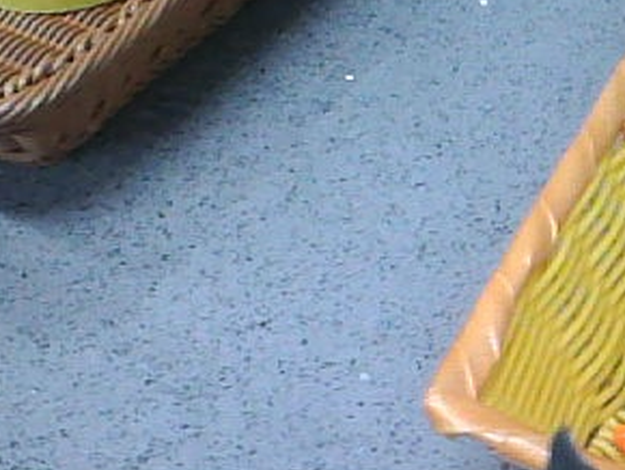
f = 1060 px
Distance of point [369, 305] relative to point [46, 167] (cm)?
16.0 centimeters
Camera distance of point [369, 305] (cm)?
39.3 centimeters
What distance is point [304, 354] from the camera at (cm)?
37.9 centimeters
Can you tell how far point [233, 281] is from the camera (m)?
0.406 meters
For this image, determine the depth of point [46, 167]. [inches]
18.0 inches
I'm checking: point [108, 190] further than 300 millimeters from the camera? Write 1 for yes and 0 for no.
1
